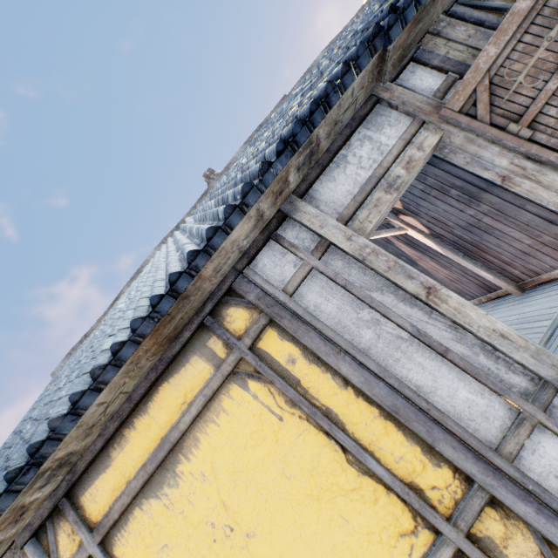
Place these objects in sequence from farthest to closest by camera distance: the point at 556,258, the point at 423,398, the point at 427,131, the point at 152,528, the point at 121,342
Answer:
the point at 556,258
the point at 427,131
the point at 152,528
the point at 423,398
the point at 121,342

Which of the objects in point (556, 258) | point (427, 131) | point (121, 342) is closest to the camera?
point (121, 342)

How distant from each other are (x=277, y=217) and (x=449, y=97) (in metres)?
1.86

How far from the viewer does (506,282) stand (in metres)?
4.64

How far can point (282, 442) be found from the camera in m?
2.03

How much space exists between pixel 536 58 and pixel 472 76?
1.36 feet

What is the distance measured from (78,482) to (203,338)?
1.48 metres

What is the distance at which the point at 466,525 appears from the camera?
5.59 feet

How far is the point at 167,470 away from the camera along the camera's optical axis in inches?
83.6

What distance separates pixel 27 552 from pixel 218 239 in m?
2.81

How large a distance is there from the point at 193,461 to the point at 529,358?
2.46 m

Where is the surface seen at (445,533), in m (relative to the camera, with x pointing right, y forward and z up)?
(1.02, 1.71, -1.56)

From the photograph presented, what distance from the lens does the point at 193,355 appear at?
231 cm

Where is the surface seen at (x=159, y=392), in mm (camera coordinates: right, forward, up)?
(-974, 2283, -931)

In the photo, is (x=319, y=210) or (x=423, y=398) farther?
(x=319, y=210)

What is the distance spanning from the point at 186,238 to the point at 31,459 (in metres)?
2.16

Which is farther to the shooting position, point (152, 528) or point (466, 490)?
point (152, 528)

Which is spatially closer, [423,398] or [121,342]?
[121,342]

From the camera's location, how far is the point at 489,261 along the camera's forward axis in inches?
181

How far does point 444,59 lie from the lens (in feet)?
8.30

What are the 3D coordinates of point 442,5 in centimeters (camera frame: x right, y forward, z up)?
(141, 240, 236)

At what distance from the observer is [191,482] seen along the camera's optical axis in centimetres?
207

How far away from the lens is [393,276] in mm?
2107
